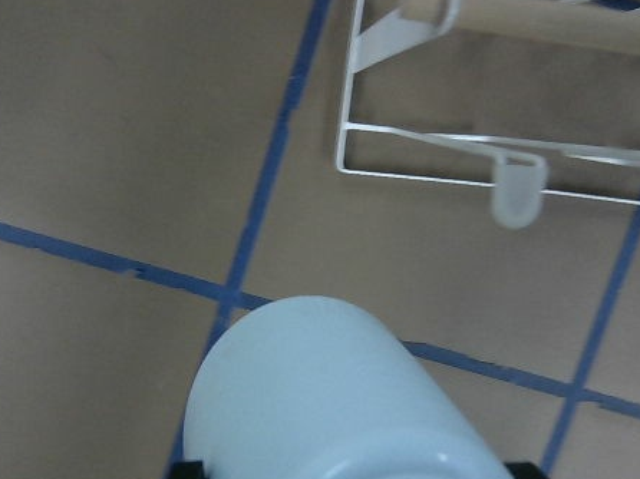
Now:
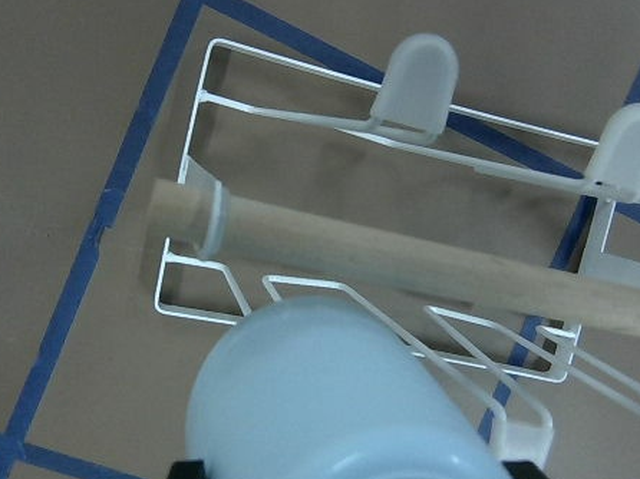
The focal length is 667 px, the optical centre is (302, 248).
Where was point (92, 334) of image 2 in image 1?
[288, 199]
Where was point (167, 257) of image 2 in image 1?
[347, 126]
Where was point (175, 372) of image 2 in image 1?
[356, 227]
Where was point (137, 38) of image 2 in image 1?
out of view
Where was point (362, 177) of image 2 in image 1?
[499, 46]
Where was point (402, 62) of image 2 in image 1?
out of view
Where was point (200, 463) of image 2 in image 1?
on the gripper
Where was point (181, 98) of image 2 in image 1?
out of view
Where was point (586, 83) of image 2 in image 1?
out of view
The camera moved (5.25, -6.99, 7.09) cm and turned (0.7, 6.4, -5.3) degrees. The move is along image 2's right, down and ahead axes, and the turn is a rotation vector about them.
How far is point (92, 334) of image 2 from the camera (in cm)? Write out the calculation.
Same point in image 1: (288, 199)
Lens distortion: small
Corrected for the turn = (288, 199) rotated by (-0.7, -6.4, 5.3) degrees = (217, 202)
Disparity in y = 202 - 334 = -132 px
Pixels from centre = 202 - 248 = -46 px
Depth = (focal length × move down - pixels from centre × move ahead) / disparity = (667 × (-6.99) - (-46) × 7.09) / (-132) = (-4662.33 - (-326.14)) / (-132) = -4336.19 / (-132) = 32.8 cm
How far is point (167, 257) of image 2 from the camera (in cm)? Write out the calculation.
Same point in image 1: (347, 126)
Lens distortion: small
Corrected for the turn = (347, 126) rotated by (-0.7, -6.4, 5.3) degrees = (283, 136)
Disparity in y = 136 - 257 = -121 px
Pixels from centre = 136 - 248 = -112 px
Depth = (focal length × move down - pixels from centre × move ahead) / disparity = (667 × (-6.99) - (-112) × 7.09) / (-121) = (-4662.33 - (-794.08)) / (-121) = -3868.25 / (-121) = 32.0 cm
